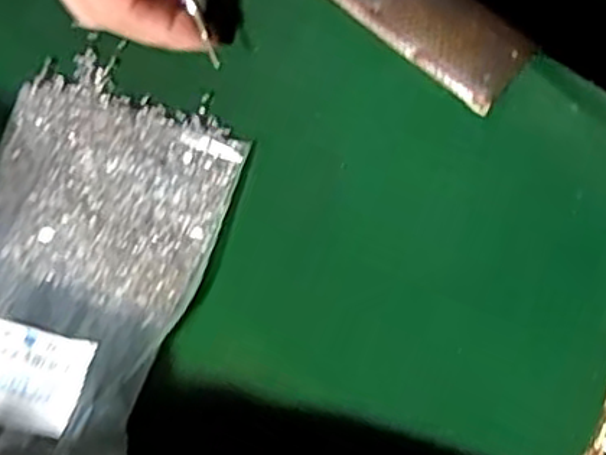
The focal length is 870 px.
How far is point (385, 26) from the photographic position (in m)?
0.32

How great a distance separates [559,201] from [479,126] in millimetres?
40

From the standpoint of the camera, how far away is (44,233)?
33.2cm

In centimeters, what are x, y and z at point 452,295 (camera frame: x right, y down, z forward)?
(5.5, 2.4, 31.6)

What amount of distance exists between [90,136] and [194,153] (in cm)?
3.8

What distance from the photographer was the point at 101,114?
339mm

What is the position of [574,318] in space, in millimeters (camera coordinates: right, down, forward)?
(99, 33, 309)

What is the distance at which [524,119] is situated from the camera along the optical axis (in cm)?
31.4

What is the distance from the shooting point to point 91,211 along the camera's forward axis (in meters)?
0.33

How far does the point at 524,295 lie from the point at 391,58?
101 millimetres

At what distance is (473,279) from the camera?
12.44 inches

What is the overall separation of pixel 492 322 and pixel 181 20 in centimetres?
15.5

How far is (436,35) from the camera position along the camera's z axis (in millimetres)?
318

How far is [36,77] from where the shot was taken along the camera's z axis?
34.5cm

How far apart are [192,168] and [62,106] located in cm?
5.5

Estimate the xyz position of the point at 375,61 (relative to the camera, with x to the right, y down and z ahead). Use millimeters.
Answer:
(28, -63, 327)

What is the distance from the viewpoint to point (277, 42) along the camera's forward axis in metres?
0.34
